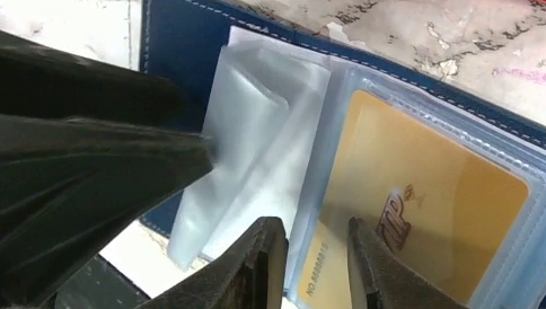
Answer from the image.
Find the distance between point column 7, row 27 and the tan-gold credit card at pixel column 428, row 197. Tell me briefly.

Approximately 23.0 cm.

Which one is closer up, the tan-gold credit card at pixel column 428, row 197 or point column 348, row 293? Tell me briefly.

The tan-gold credit card at pixel column 428, row 197, I think.

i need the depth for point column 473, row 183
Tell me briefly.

Around 11.9 cm.

